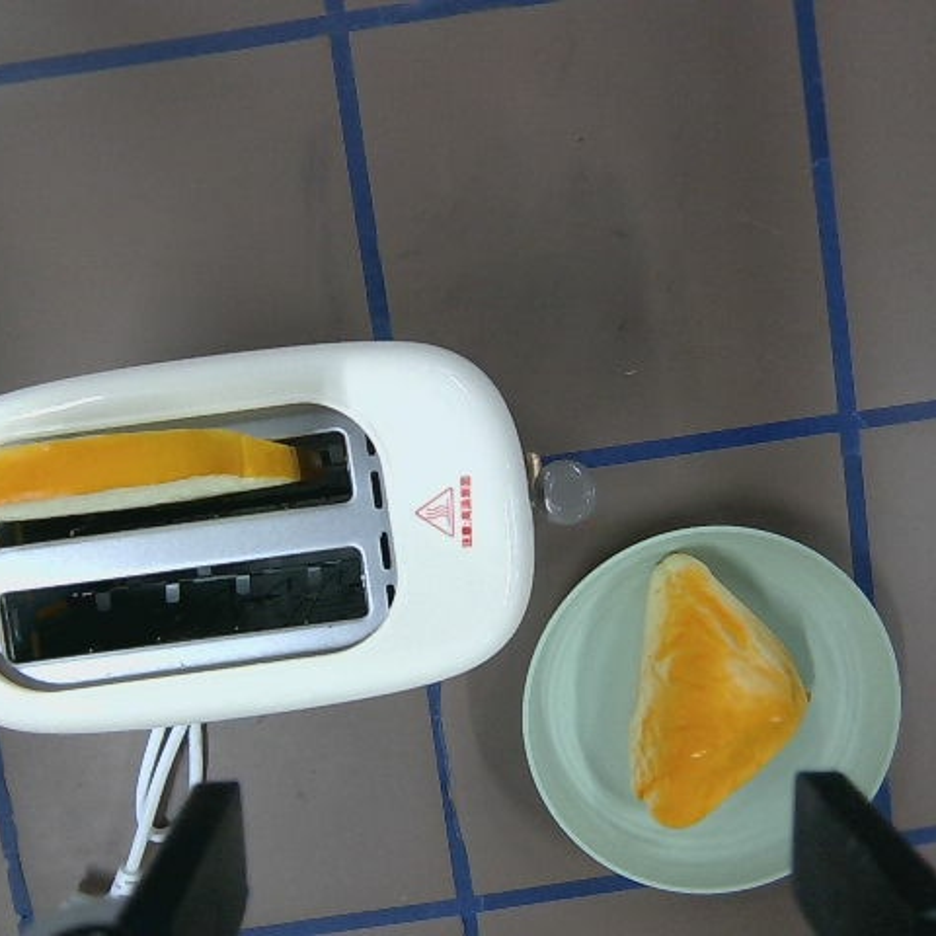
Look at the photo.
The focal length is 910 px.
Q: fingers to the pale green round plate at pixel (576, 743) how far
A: 35.0 cm
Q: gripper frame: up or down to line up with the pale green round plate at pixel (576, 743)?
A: Down
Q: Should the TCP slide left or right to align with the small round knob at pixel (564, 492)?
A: Right
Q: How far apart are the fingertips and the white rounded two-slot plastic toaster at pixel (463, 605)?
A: 15.9 cm
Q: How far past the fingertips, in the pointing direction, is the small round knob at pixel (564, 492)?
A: 18.3 cm
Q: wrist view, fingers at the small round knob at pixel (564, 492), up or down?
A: Up
